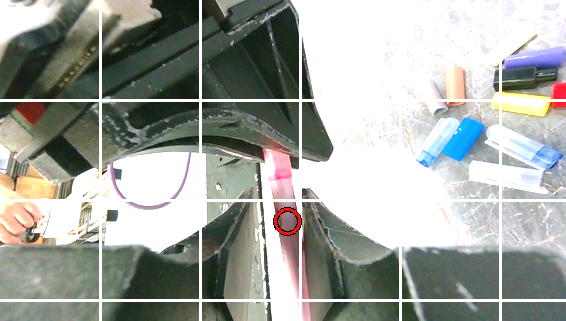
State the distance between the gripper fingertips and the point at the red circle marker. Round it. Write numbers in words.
Two centimetres.

